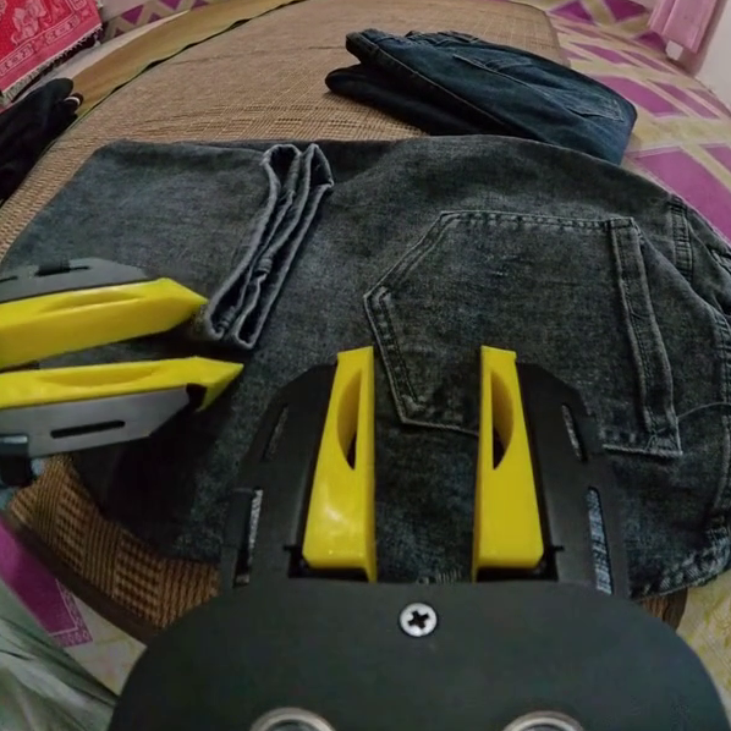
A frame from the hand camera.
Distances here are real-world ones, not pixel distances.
distance between the point at column 252, row 76 and the point at column 582, row 622: 0.66 metres.
distance from the point at column 509, row 187 to the point at column 681, row 581: 0.27 metres.
the point at column 589, row 347 camera range: 0.16 metres.
the point at column 681, row 581 depth (from camera): 0.10 metres.
depth offset the point at column 293, row 67 relative to the point at column 399, row 247: 0.21 metres.
distance camera to the point at column 582, row 622: 0.04 metres.
